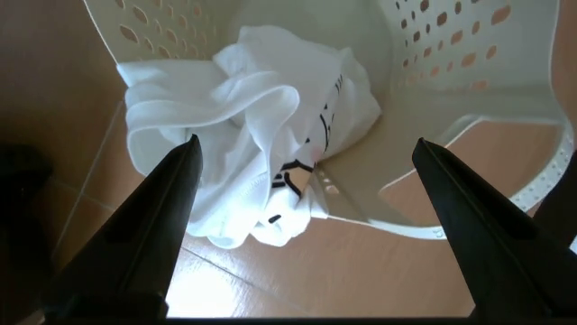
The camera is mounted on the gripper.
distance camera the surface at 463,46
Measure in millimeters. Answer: 319 millimeters.
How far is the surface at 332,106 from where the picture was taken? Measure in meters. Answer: 0.296 meters.
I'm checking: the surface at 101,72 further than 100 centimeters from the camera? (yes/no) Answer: No.
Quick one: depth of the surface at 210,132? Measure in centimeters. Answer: 22.2 centimeters.
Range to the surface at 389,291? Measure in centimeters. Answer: 58.1 centimeters.
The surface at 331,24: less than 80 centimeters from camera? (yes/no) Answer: Yes.
